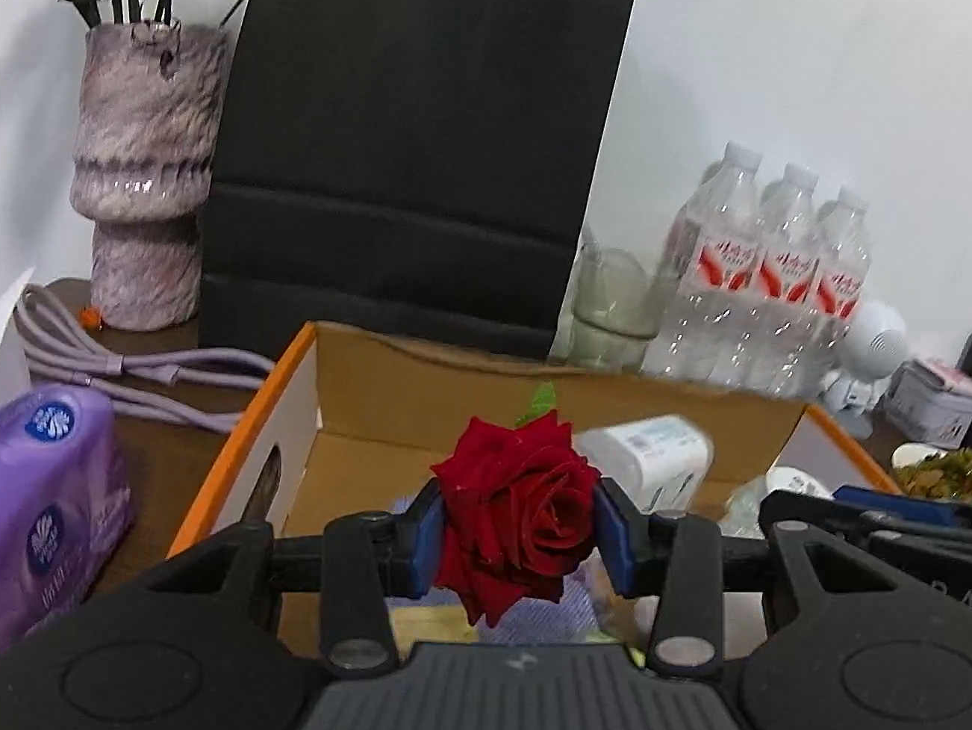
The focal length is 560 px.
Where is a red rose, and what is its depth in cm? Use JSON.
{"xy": [516, 492], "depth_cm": 13.2}
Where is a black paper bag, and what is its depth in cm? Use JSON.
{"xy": [416, 107], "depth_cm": 32.6}
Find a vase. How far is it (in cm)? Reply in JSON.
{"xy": [151, 97], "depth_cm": 29.4}
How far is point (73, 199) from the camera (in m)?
0.315
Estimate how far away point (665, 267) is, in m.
0.483
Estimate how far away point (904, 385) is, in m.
0.550
